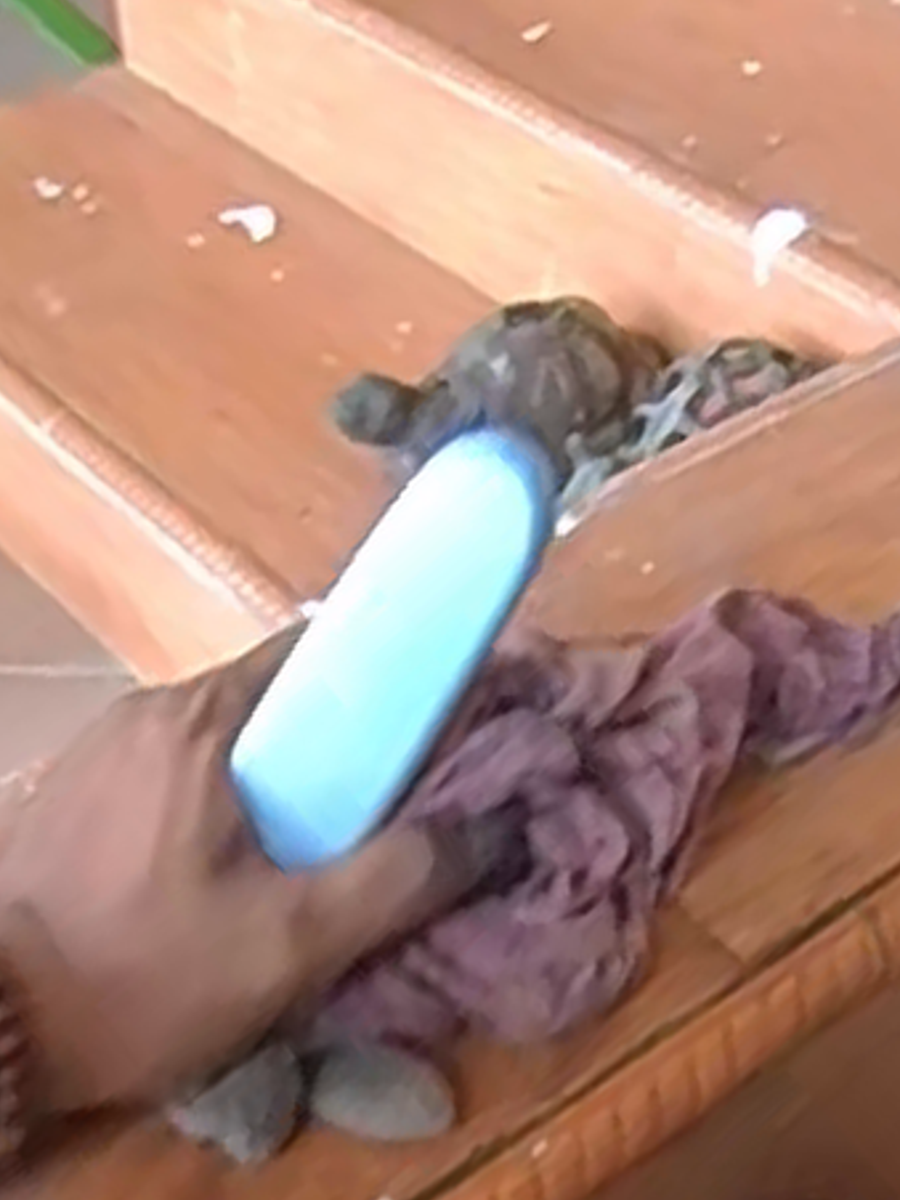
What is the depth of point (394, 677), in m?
0.422
